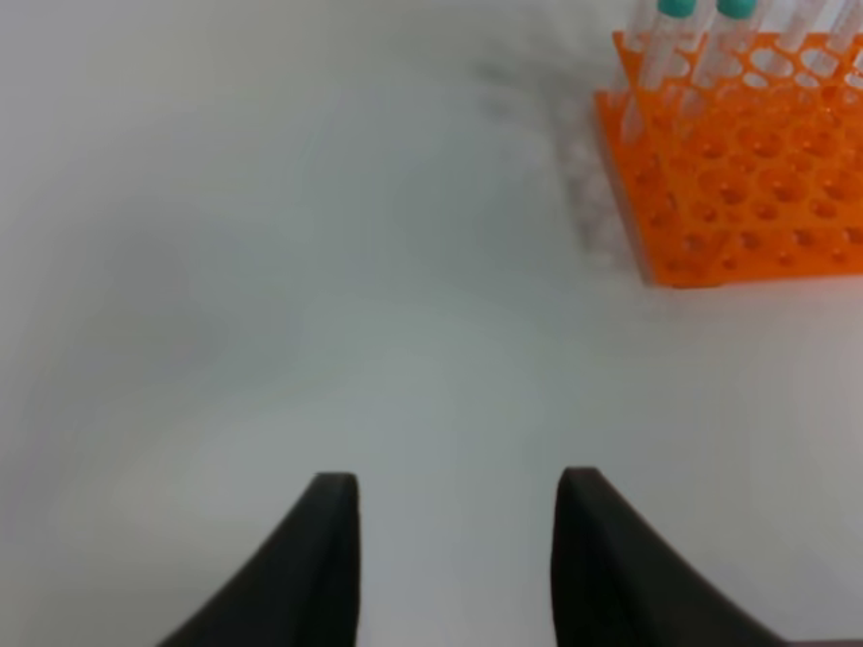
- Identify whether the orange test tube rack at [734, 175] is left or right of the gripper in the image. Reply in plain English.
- With respect to the fingers, the orange test tube rack at [734, 175] is located on the right.
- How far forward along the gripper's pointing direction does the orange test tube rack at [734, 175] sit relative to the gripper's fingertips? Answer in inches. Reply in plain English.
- Depth-wise, along the approach, the orange test tube rack at [734, 175] lies in front of the fingers by 15.2 inches.
